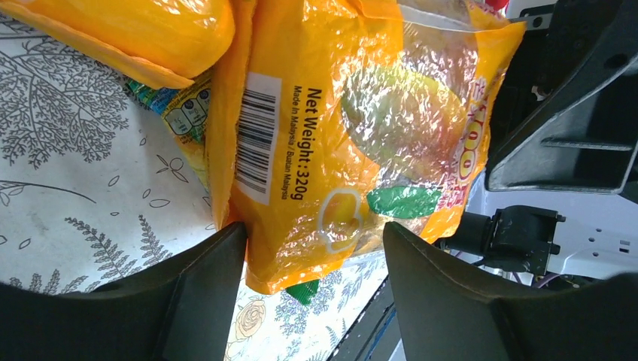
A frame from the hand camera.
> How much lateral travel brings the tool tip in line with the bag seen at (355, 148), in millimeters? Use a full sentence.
Compared with the fingertips, the bag seen at (355, 148) sits off to the side by 16 mm right.
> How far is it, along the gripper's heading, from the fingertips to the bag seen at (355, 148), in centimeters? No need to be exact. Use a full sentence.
In the pointing direction, the distance still to close between the jaws and the bag seen at (355, 148) is 1 cm.
